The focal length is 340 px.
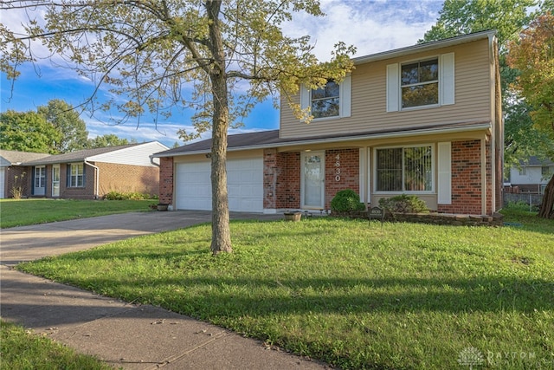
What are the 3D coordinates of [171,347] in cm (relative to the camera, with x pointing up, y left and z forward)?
(-140, 91, 295)

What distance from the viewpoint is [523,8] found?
787 inches

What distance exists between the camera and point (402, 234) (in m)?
7.25

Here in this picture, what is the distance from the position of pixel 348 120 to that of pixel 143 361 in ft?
34.4

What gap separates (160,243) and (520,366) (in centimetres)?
621

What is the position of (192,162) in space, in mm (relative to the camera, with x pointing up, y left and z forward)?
(1004, 3766, 15172)

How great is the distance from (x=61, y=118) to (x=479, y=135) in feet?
31.8

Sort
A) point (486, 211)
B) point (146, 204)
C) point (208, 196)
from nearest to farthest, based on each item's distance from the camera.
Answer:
point (486, 211) < point (208, 196) < point (146, 204)

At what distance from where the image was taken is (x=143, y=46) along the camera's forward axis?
5.36 m

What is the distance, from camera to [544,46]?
12.6 m

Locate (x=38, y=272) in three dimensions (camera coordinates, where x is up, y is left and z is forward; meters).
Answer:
(-1.38, 3.75, 5.35)

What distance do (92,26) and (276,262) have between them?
4844 millimetres

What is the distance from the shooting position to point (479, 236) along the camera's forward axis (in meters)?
7.07

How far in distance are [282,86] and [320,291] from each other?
4.10 m

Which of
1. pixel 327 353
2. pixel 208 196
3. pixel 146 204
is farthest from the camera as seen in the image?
pixel 146 204

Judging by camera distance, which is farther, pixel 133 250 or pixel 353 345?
pixel 133 250

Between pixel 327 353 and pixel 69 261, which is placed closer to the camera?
pixel 327 353

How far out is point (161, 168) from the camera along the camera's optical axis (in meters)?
16.0

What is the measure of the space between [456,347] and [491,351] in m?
0.24

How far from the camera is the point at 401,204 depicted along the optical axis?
992 cm

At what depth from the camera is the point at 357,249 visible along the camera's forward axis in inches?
231

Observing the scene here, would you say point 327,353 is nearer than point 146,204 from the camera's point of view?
Yes

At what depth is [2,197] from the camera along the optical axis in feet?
91.0
